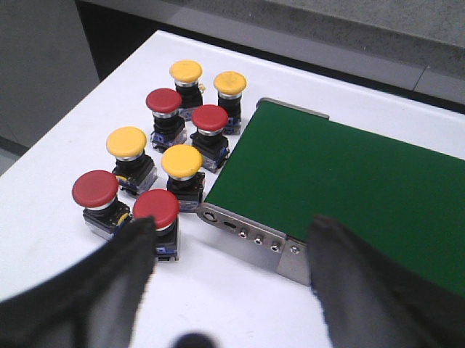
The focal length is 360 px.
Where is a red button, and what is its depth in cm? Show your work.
Pixel: (94, 190)
Endpoints: (72, 189), (118, 189)
Size in pixels = 118 − 72 = 46 px
True size ≈ 3.8 cm
Distance = focal length × true size ÷ size in pixels = 360 × 3.8 ÷ 46 = 29.7 cm
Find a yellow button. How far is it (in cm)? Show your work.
Pixel: (182, 161)
Endpoints: (161, 160), (202, 160)
Size in pixels = 202 − 161 = 41 px
True size ≈ 3.8 cm
Distance = focal length × true size ÷ size in pixels = 360 × 3.8 ÷ 41 = 33.4 cm
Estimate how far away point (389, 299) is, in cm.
7.4
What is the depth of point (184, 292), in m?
0.330
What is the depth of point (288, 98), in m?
0.506
